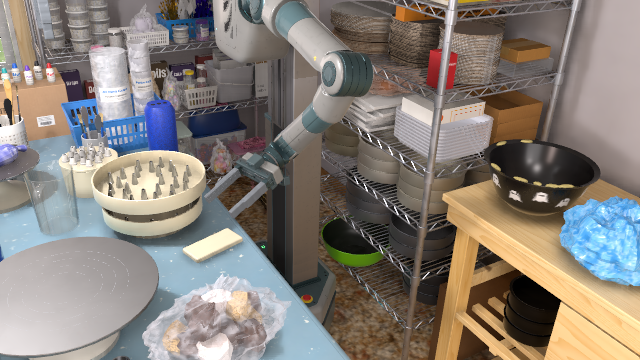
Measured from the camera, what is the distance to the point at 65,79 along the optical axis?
3042mm

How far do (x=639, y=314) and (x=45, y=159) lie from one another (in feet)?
5.996

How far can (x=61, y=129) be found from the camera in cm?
223.1

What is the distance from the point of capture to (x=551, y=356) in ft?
5.115

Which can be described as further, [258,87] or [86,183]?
[258,87]

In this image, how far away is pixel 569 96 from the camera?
6.498 ft

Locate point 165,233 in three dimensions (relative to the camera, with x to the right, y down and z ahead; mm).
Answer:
(-409, 142, 1507)

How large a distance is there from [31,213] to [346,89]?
1003 millimetres

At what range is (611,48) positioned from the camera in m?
1.810

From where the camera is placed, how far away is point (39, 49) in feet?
8.716

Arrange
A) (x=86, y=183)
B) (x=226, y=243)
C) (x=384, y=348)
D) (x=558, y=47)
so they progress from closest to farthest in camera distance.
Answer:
(x=226, y=243), (x=86, y=183), (x=558, y=47), (x=384, y=348)

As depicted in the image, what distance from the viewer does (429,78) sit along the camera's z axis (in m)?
1.783

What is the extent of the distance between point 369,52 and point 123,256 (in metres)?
1.235

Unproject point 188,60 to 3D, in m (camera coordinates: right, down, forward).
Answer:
(-0.796, -0.723, 3.444)

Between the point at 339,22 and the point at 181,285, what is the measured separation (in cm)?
119.9

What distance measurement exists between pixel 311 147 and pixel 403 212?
401mm

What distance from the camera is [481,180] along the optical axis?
2.122m

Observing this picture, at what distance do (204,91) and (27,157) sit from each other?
5.173ft

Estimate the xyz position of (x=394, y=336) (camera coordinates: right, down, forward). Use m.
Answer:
(0.320, 0.671, 2.441)

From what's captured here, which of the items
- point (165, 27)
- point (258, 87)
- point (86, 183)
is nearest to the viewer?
point (86, 183)

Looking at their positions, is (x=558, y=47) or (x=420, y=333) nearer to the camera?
(x=558, y=47)

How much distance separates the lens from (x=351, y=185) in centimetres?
234.1

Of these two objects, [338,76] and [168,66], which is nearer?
[338,76]
